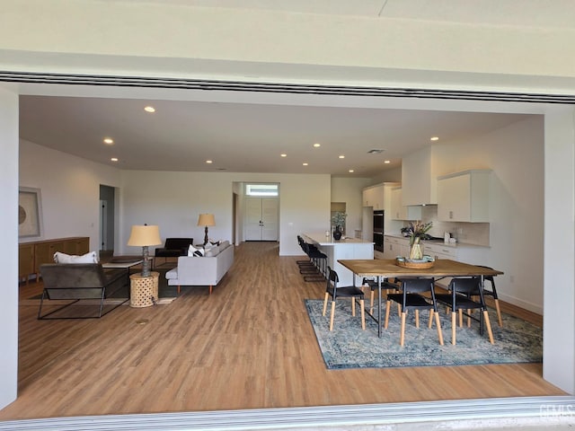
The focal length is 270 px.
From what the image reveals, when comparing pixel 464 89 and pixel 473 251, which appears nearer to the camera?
pixel 464 89

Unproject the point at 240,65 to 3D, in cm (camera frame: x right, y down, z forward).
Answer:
(-30, -95, 169)

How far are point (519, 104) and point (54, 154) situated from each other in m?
8.30

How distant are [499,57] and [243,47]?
168 cm

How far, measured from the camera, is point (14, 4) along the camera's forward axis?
5.16 feet

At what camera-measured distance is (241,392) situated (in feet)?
6.82

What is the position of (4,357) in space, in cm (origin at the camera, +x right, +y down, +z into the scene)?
(-199, 100, 187)

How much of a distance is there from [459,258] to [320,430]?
4.14 metres

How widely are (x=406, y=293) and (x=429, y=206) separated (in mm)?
4178

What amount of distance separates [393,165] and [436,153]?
7.36 ft

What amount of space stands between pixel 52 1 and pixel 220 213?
7790 mm

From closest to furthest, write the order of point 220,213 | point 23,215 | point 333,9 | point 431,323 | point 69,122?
1. point 333,9
2. point 431,323
3. point 69,122
4. point 23,215
5. point 220,213

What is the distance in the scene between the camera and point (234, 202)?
1069 centimetres

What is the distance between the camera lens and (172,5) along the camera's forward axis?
1.62 meters

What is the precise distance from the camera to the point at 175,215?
30.0 ft

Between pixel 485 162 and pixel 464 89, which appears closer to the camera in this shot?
pixel 464 89

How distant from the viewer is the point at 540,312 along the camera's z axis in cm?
376

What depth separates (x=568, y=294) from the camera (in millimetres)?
2088

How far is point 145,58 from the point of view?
5.33ft

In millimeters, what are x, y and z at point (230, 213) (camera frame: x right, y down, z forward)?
(-1988, -78, 9266)

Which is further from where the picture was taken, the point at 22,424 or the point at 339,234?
the point at 339,234

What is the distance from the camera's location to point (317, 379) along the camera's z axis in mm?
2242

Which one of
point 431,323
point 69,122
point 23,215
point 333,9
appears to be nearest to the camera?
point 333,9
